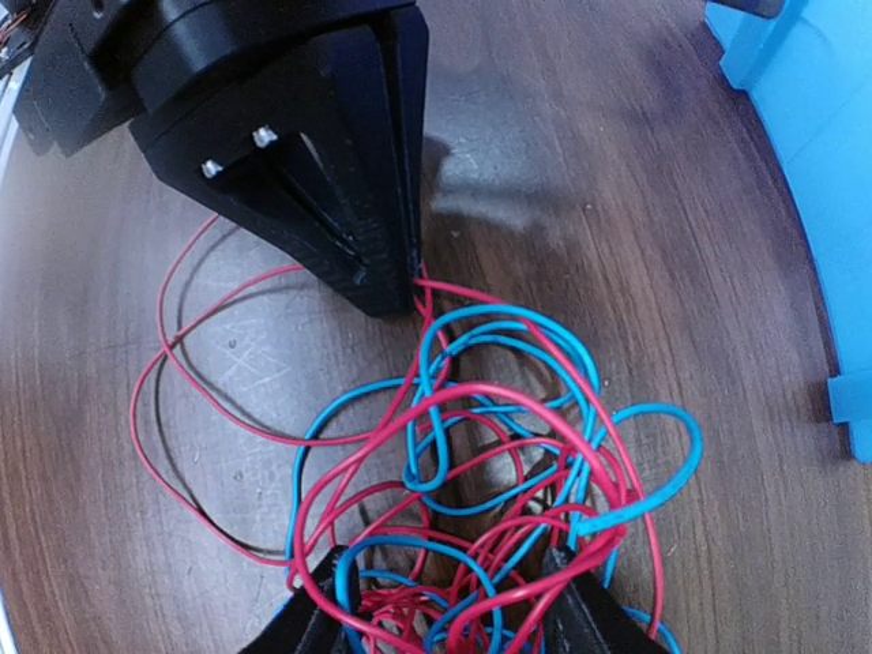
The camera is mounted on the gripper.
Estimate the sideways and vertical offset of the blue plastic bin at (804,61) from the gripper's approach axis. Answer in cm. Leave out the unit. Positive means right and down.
(12.6, -12.8)
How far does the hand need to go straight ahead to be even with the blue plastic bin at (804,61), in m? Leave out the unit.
0.075
